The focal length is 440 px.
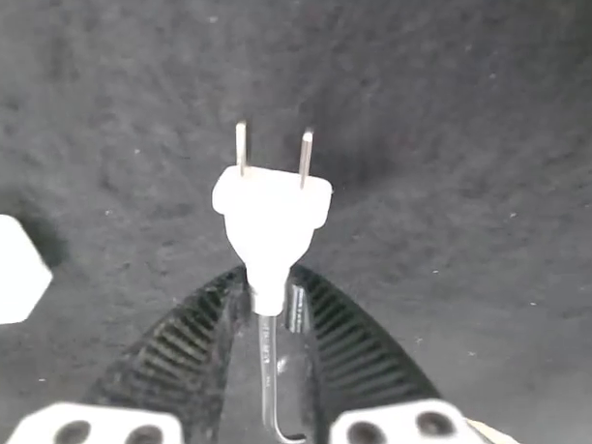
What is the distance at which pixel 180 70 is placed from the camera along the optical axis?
0.108m

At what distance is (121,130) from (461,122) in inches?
3.59

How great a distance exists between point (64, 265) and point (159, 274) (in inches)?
1.26

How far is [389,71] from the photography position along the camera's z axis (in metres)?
0.109

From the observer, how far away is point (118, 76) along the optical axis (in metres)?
0.109

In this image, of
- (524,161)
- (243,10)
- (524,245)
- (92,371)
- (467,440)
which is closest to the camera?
(467,440)

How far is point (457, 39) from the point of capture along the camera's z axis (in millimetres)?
104

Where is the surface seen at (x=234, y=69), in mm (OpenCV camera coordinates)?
(-15, -38, 108)

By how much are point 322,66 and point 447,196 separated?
0.056 m

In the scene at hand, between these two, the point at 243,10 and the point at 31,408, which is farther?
the point at 31,408

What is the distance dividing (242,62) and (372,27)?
32 millimetres

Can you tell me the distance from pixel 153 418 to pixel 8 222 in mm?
90

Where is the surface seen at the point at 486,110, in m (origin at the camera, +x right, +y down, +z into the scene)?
(0.050, -0.029, 0.116)

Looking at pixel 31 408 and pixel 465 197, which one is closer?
pixel 465 197

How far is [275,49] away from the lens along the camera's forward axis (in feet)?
0.344

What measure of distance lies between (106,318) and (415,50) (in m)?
0.144

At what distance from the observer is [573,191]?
0.133m

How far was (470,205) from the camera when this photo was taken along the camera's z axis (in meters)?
0.136

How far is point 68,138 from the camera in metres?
0.119

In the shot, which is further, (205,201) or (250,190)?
(205,201)

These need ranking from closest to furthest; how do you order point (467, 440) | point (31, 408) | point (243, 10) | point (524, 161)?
point (467, 440) < point (243, 10) < point (524, 161) < point (31, 408)

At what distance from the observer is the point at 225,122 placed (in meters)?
0.117

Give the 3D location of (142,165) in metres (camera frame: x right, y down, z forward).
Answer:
(-0.044, -0.016, 0.125)
